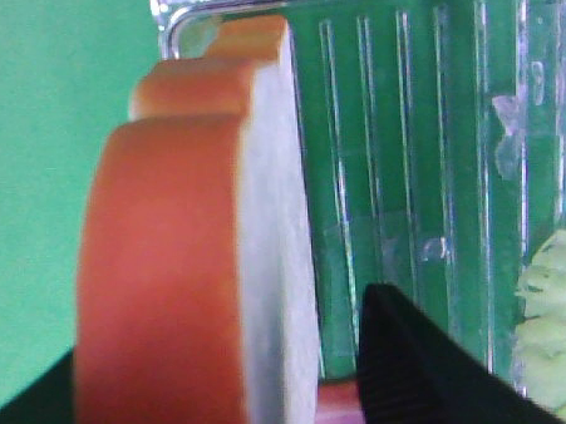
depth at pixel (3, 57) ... 19 centimetres
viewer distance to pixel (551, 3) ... 18 centimetres
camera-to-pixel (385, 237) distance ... 21 centimetres
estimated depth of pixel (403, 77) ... 19 centimetres
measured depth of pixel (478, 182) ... 20 centimetres
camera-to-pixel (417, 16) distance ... 18 centimetres
